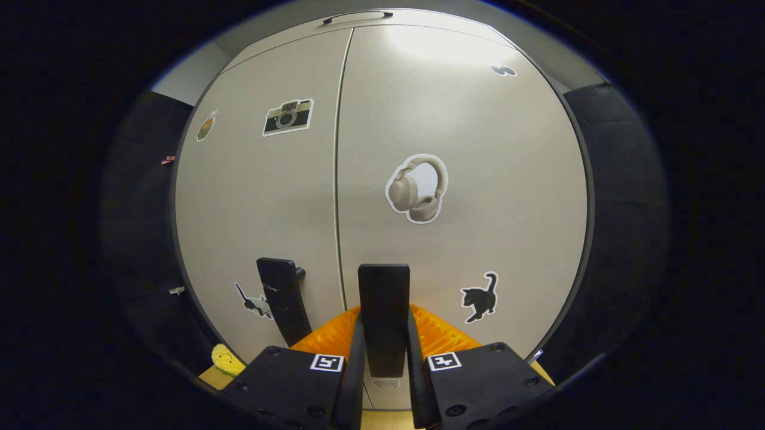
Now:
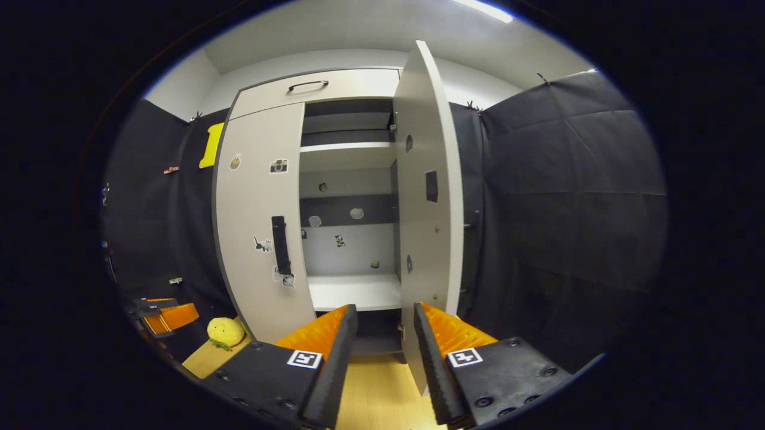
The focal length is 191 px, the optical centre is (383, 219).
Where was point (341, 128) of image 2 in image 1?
hidden
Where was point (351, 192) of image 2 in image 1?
hidden
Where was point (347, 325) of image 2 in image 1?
on the gripper
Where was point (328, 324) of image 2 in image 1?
on the gripper
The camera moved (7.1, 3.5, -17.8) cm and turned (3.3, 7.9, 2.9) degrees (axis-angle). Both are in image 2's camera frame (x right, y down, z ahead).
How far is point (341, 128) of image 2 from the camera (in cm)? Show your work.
In image 1: hidden, so can't triangulate
Depth ≈ 63.4 cm
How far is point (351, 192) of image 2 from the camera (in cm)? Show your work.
In image 1: hidden, so can't triangulate
Depth ≈ 67.6 cm
